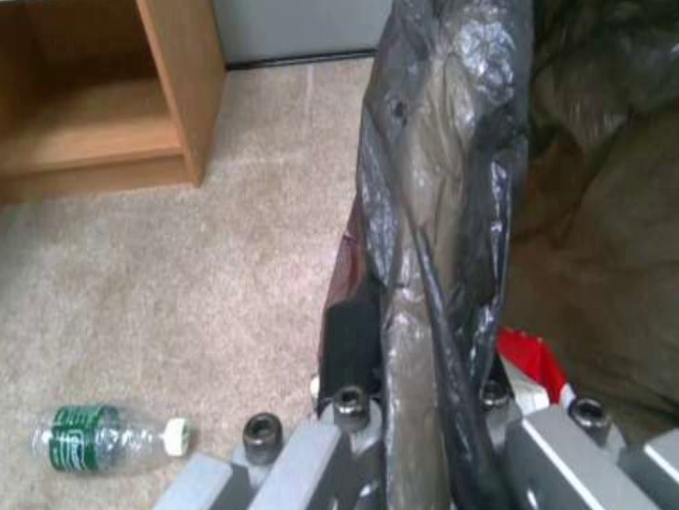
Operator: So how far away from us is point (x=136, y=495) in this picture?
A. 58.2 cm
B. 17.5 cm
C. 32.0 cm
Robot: A
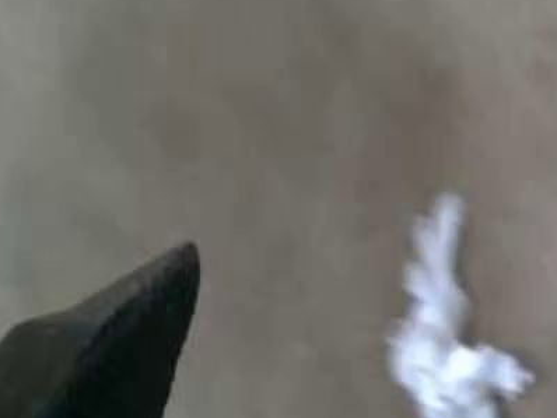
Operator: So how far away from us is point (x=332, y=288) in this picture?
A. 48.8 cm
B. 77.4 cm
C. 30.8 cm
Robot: C
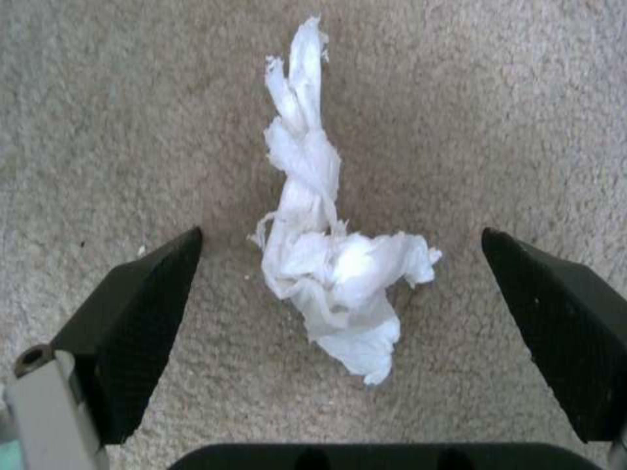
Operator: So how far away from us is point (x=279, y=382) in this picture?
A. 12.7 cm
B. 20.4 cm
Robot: A
